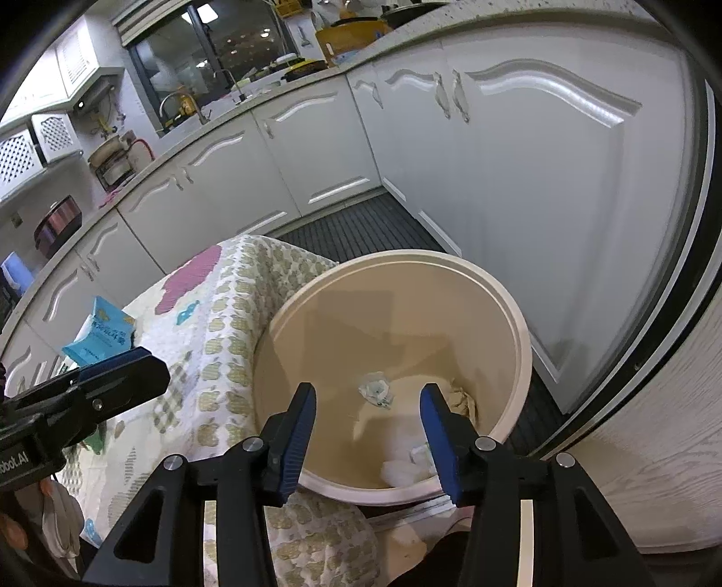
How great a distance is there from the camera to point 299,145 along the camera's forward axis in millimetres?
1126

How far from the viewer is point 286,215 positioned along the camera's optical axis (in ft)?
4.52

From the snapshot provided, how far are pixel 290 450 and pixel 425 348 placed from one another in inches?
14.12

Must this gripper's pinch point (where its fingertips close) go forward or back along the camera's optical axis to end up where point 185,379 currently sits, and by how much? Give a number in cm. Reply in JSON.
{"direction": "forward", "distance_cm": 6.6}

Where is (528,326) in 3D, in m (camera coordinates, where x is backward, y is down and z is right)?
(-0.528, 0.011, 0.358)

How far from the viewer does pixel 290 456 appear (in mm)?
79

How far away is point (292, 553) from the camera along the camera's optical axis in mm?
133

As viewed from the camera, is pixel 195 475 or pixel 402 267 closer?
pixel 195 475

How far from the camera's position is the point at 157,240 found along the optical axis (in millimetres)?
1223

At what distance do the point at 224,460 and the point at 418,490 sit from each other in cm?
13.5

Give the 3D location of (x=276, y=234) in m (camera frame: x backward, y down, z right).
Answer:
(-1.433, -0.480, -0.477)

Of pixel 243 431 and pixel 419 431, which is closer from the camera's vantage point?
pixel 243 431

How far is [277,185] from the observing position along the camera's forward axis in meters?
1.25

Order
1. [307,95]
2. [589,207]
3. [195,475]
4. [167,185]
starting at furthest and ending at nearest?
[167,185], [307,95], [589,207], [195,475]

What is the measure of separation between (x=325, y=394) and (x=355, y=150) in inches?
49.80

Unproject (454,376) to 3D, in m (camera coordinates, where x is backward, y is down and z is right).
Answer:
(-0.430, 0.090, 0.147)

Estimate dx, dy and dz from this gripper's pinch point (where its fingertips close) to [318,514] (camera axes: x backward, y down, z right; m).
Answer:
(-0.045, 0.111, -0.035)

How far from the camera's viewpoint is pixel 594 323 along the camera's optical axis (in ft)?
1.01

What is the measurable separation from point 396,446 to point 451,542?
0.20m

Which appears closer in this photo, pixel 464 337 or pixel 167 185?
pixel 464 337

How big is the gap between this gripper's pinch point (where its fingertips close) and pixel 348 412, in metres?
0.34

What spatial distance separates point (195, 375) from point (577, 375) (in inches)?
21.97

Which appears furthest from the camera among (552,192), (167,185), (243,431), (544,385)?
(167,185)

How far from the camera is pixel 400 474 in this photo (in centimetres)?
37.1

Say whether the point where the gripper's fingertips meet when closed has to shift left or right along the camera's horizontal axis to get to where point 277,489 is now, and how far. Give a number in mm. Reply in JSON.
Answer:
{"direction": "left", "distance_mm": 25}

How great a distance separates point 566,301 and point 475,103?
0.37 metres

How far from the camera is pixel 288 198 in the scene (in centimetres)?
131.9
